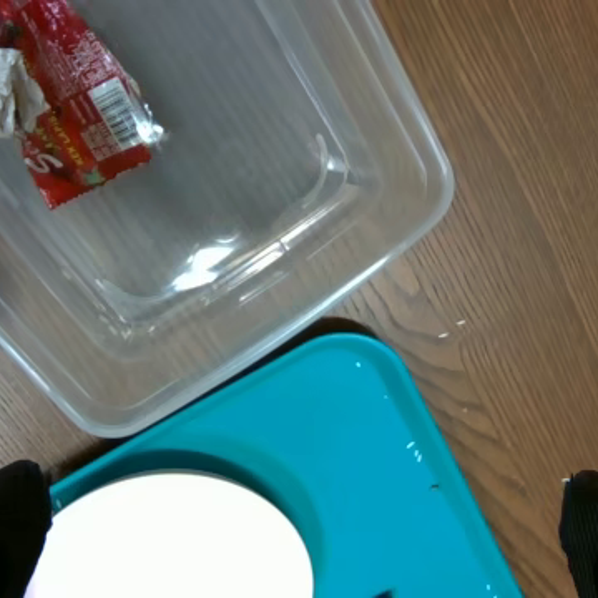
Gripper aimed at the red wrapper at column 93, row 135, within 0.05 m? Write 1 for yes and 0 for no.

0

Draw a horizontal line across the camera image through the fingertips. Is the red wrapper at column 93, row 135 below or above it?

Above.

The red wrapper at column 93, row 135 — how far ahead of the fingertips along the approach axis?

19.8 cm.

